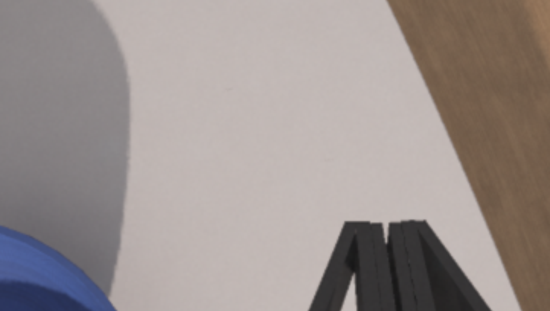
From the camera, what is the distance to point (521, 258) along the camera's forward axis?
0.992m

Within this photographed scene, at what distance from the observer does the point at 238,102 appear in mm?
275

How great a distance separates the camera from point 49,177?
25.5cm

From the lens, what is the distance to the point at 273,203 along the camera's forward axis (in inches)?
10.95

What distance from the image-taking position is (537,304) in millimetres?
999

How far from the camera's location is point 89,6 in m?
0.260

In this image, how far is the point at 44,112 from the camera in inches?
10.03

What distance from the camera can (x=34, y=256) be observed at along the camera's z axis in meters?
0.230

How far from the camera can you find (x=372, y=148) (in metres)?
0.290
